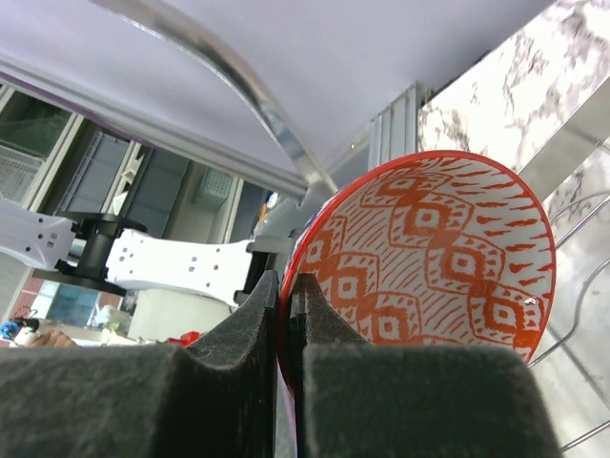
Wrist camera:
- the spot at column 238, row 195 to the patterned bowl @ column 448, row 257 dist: 214.8 centimetres.
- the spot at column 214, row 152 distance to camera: 64.4 centimetres.
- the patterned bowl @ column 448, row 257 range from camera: 17.3 centimetres.
